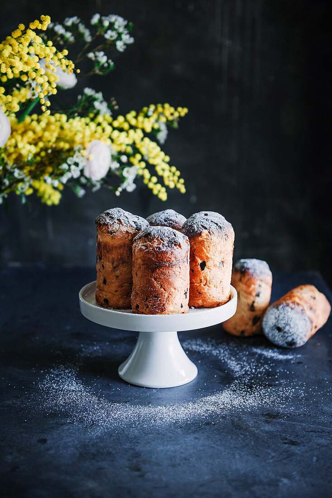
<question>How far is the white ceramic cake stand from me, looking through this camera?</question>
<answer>0.997 m</answer>
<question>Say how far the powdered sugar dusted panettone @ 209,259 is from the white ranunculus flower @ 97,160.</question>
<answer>0.227 m</answer>
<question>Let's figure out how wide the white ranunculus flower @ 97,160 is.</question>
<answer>0.036 m</answer>
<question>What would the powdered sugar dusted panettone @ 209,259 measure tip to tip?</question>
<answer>0.126 m</answer>
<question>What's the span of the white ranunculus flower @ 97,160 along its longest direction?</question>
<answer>0.058 m</answer>
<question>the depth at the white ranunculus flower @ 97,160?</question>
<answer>1.057 m</answer>
